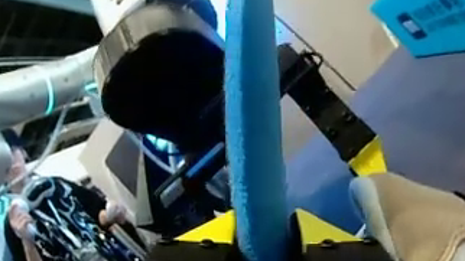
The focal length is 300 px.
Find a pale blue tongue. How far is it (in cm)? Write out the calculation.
Pixel: (253, 75)
Edges: (232, 194), (284, 189)
Size in the image = √((284 - 232)² + (194 - 189)²) = 52 px
True size ≈ 1.6 cm
Distance from the camera = focal length · true size / size in the image = 300 · 1.6 / 52 = 9.2 cm
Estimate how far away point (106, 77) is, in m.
0.130
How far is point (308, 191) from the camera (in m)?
0.530
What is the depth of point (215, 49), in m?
0.160
